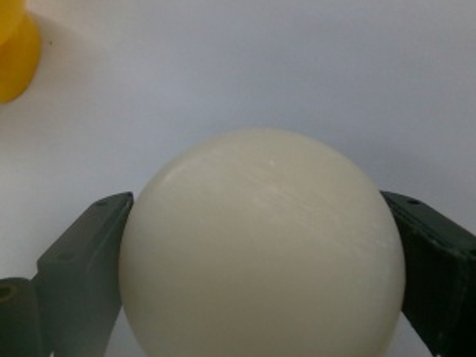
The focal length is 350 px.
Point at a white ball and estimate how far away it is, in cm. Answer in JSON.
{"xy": [262, 260], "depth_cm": 7.3}
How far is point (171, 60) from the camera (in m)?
0.166
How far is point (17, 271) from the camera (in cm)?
14.4
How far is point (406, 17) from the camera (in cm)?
16.3
